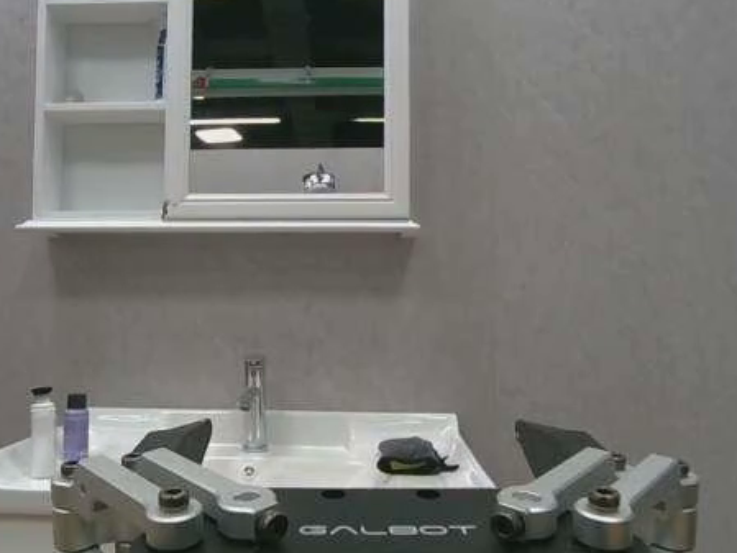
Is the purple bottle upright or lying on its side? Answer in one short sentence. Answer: The purple bottle is standing upright.
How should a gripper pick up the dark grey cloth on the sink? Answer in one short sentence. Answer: Pinch a raised fold of the cloth from above and lift it gently.
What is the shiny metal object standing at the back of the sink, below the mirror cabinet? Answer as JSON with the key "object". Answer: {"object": "faucet"}
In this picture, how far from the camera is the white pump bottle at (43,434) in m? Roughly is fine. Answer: 1.0
